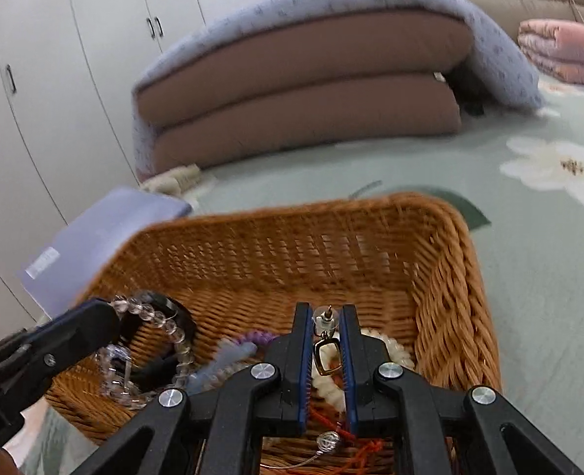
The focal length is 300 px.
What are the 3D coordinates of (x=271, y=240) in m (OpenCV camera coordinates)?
(-0.016, 0.003, 0.225)

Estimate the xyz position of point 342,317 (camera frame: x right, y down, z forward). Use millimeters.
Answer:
(18, 29, 105)

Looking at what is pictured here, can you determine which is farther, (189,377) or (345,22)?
(345,22)

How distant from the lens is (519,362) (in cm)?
12.7

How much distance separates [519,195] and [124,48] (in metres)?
1.587

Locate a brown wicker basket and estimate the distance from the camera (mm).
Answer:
[445,282], 137 mm

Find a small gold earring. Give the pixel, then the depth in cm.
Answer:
(327,358), 14.9 cm

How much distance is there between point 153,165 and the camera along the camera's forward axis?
0.612 m

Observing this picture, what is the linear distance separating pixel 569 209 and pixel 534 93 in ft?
1.008

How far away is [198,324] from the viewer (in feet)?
0.733

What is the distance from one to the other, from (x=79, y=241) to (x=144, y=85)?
0.338m

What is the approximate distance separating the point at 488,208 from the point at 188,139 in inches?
20.35

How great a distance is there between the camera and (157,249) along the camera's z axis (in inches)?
10.71

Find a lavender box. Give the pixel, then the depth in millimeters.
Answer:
(106, 233), 376 millimeters

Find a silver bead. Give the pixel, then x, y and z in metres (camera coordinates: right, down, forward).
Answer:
(330, 444), at (0.016, 0.100, 0.120)

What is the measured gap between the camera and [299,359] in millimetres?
81

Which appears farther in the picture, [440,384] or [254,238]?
[254,238]

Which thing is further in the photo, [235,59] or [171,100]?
[171,100]

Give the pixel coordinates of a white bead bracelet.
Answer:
(396,346)

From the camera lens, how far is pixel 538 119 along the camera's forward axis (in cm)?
37.5

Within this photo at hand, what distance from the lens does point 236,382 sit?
0.072m

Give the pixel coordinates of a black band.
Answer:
[180,317]

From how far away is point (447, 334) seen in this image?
0.116m
